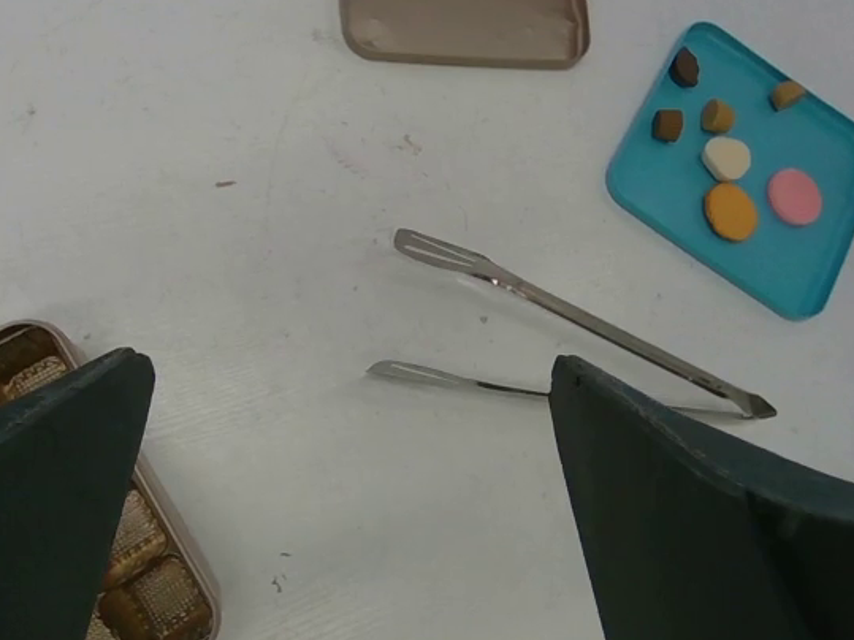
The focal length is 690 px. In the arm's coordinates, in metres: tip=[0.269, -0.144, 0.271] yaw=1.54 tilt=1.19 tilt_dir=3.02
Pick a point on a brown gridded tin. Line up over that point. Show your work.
Brown gridded tin: pixel (162, 623)
Where the gripper would land: (261, 449)
Gap right in the image ~ -0.047 m
Gap up in the image ~ -0.090 m
Image right, in the arm's axes = (cos(yaw), sin(yaw)) = (cos(1.54), sin(1.54)) = (0.031, 1.000)
Image up, in the arm's axes = (-sin(yaw), cos(yaw)) = (-1.000, 0.031)
Move = gap right * image right + gap up * image up = -0.047 * (0.031, 1.000) + (-0.090) * (-1.000, 0.031) = (0.089, -0.050) m
Goal = tip + move = (0.269, -0.144) + (0.089, -0.050) = (0.358, -0.194) m
Length of the move = sqrt(0.089**2 + (-0.050)**2) = 0.102 m
Lined up already (within 0.02 m)? 0.102 >= 0.02, so no
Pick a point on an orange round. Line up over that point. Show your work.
Orange round: pixel (731, 209)
Where the gripper would land: (261, 449)
Gap right in the image ~ 0.326 m
Gap up in the image ~ 0.174 m
Image right, in the arm's axes = (cos(yaw), sin(yaw)) = (cos(1.54), sin(1.54)) = (0.031, 1.000)
Image up, in the arm's axes = (-sin(yaw), cos(yaw)) = (-1.000, 0.031)
Move = gap right * image right + gap up * image up = 0.326 * (0.031, 1.000) + 0.174 * (-1.000, 0.031) = (-0.164, 0.331) m
Goal = tip + move = (0.269, -0.144) + (-0.164, 0.331) = (0.105, 0.187) m
Length of the move = sqrt((-0.164)**2 + 0.331**2) = 0.369 m
Lined up already (within 0.02 m)? 0.369 >= 0.02, so no
